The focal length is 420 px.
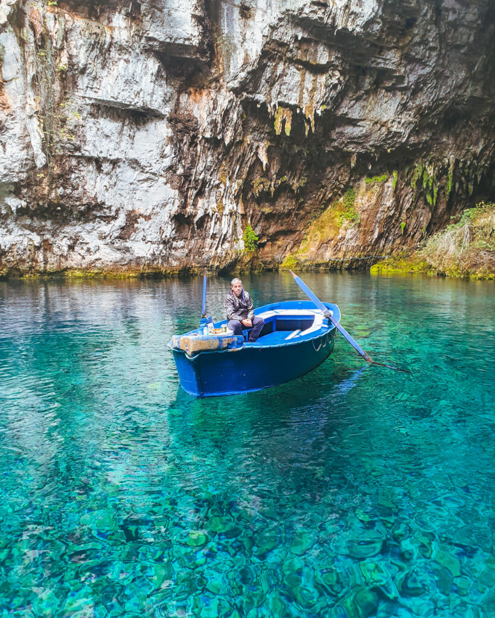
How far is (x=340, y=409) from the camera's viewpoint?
20.0 ft

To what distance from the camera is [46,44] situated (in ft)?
73.4

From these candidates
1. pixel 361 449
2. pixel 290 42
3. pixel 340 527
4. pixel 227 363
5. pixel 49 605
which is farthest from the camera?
pixel 290 42

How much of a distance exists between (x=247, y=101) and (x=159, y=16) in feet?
21.4

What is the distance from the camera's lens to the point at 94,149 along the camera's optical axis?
25.6m

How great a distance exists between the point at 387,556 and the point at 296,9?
83.4 ft

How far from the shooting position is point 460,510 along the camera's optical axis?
384 cm

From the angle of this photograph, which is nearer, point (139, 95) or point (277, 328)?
point (277, 328)

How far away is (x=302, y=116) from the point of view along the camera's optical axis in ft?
87.8

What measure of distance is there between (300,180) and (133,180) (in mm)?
12676

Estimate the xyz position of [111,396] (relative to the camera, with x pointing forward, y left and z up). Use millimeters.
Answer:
(6750, 2207, -1414)

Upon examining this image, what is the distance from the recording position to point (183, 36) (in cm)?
2283

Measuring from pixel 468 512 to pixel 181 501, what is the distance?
266 centimetres

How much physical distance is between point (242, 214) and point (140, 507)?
28.5 metres

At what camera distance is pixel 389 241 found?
34.3 metres

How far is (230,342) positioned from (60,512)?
2.97 meters

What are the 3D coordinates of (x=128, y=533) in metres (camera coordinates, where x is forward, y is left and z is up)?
(3.57, 1.02, -1.92)

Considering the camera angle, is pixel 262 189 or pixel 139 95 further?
pixel 262 189

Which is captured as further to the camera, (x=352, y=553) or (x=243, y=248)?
(x=243, y=248)

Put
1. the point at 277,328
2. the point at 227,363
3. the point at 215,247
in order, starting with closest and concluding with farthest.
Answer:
the point at 227,363 < the point at 277,328 < the point at 215,247

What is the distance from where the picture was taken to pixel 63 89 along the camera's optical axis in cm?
2384

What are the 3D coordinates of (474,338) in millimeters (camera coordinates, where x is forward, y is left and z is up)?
(10180, -5543, -731)

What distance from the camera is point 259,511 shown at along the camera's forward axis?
3.83 m
